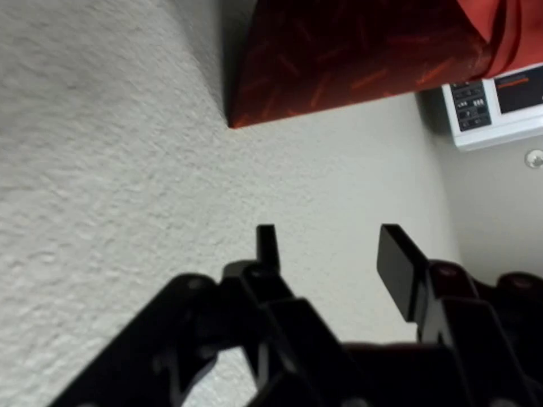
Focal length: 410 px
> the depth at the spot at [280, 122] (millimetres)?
It's about 418 millimetres away.
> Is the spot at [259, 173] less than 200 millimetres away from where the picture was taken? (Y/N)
N
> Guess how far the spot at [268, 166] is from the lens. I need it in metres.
About 0.376 metres from the camera.
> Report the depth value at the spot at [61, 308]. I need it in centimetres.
Approximately 17.3 centimetres.
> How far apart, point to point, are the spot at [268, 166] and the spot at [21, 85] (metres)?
It comes to 0.227 metres.
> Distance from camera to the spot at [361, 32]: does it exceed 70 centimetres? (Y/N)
N
